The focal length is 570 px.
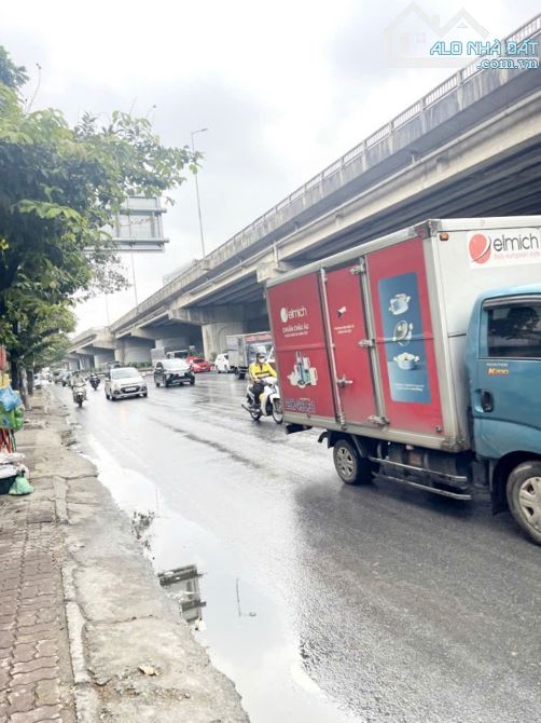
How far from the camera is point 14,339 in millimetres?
11484

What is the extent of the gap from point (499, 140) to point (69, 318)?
15640 mm

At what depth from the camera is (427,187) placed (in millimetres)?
21109

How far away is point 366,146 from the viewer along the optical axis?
23.9m

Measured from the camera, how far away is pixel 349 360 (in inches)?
275

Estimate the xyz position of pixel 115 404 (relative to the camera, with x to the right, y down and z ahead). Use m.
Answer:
(-7.31, 2.01, 27.14)

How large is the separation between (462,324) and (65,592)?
166 inches

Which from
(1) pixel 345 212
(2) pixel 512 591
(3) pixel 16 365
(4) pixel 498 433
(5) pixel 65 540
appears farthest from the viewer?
(1) pixel 345 212

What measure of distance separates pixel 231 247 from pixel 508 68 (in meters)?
27.3

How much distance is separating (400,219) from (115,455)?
1830cm

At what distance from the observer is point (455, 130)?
19.7m

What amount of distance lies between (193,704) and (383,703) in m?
0.99

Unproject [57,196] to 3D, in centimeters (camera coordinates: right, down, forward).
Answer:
(-211, -163, 570)

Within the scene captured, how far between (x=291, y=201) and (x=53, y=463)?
79.3 ft

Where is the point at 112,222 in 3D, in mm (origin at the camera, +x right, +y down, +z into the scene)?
(-1935, -1697, 7039)

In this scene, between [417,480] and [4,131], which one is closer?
[4,131]

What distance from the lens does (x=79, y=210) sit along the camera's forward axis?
20.4 ft

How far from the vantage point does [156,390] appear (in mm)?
34875

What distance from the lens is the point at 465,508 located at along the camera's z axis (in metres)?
5.99

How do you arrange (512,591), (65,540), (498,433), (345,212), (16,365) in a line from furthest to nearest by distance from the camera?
(345,212) > (16,365) > (65,540) > (498,433) > (512,591)

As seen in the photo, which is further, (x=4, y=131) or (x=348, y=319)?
(x=348, y=319)

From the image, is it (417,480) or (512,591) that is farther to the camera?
(417,480)

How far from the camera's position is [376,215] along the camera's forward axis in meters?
24.9
